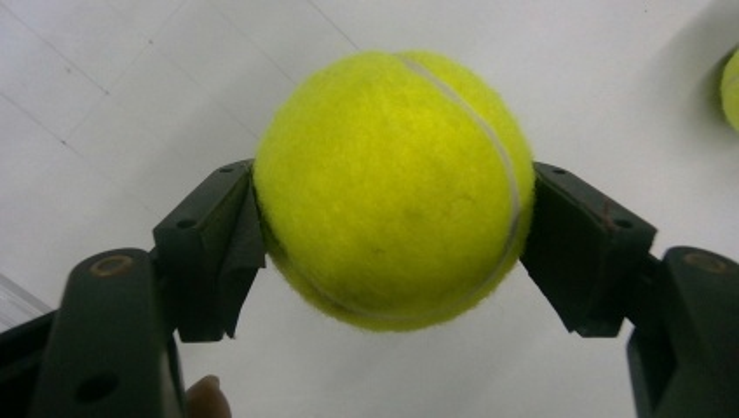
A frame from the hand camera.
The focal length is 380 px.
**Compute the depth of the ball at pixel 393,185 in camera coordinates. Use cm. Roughly is fine.**
8

**For this image, determine the depth of pixel 710,60. Use cm. Roughly is fine.**
19

**closer to camera: pixel 617,321 or pixel 586,394?**
pixel 617,321

